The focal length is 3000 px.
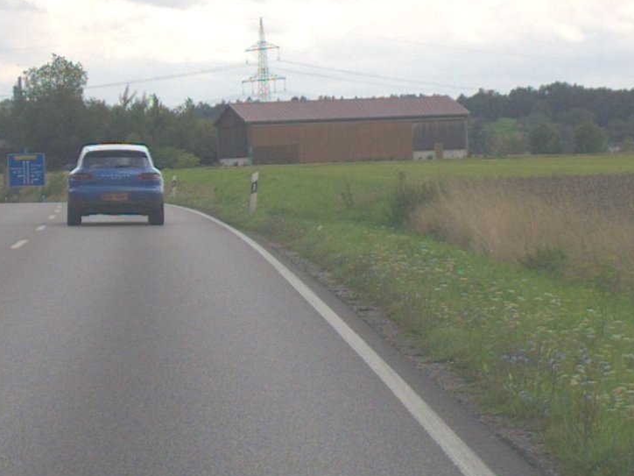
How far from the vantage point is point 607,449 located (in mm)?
13822

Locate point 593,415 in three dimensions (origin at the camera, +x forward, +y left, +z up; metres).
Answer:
(15.18, -1.39, -0.89)

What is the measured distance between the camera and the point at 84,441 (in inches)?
583

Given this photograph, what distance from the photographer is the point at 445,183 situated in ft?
196

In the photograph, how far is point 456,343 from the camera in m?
21.5

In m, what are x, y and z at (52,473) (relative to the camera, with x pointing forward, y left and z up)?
(13.24, 1.16, -1.03)

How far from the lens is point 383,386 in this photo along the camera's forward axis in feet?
60.0

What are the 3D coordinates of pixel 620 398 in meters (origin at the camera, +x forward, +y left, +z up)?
(16.13, -1.62, -0.85)

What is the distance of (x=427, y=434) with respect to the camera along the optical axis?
601 inches

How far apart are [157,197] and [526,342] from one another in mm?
37957

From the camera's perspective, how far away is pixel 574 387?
16.9m

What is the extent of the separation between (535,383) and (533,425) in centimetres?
84

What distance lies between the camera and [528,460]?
14.1m

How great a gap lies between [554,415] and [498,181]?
38.2 m

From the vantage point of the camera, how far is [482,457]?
560 inches
